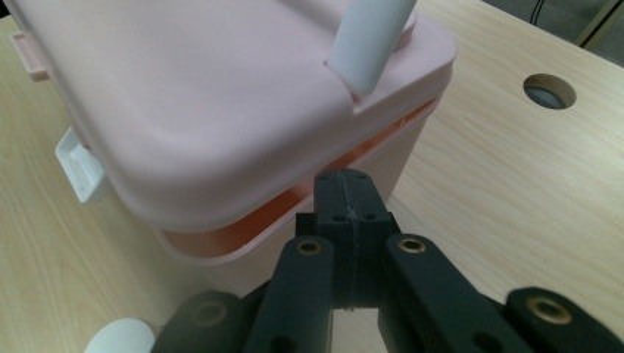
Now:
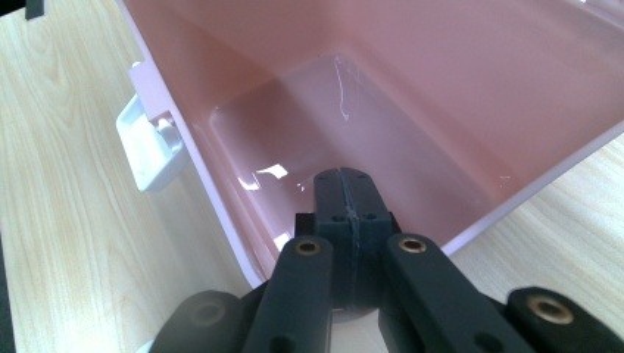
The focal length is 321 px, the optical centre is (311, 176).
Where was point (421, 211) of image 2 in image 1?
hidden
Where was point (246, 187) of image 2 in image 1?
hidden
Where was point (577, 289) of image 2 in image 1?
[450, 245]
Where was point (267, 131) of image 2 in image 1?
hidden
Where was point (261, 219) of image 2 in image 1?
hidden
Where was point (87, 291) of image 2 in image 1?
[42, 305]
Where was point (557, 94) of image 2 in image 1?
hidden
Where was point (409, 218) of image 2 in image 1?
hidden
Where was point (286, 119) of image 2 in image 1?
hidden
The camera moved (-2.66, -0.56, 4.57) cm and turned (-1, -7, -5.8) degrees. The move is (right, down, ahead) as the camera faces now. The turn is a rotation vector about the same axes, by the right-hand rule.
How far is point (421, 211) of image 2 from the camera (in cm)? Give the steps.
Same point in image 1: hidden, so can't triangulate
Estimated depth ≈ 21.8 cm
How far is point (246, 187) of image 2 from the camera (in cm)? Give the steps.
Same point in image 1: hidden, so can't triangulate
Estimated depth ≈ 23.8 cm
